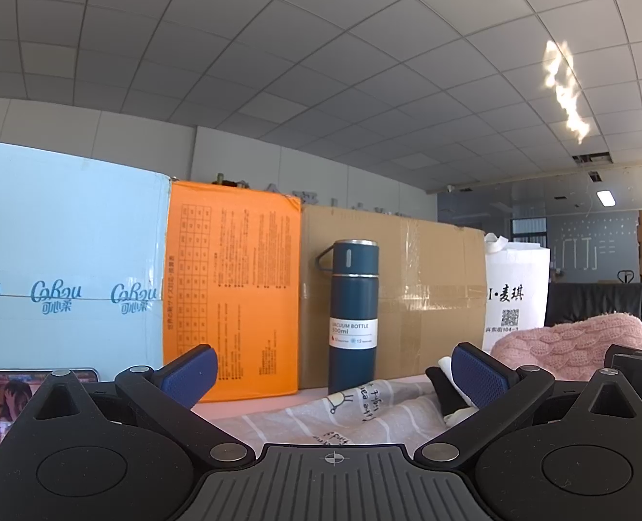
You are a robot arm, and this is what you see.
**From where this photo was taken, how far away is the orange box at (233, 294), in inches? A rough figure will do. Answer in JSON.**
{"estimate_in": 18}

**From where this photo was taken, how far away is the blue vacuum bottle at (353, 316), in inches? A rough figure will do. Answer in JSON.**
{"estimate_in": 19}

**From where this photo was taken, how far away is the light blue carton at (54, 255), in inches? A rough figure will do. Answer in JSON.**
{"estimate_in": 11}

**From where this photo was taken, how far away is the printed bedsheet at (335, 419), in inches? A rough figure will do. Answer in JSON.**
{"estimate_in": 15}

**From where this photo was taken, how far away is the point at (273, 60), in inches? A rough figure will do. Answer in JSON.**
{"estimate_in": 105}

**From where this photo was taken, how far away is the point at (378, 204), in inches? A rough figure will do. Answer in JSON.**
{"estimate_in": 222}

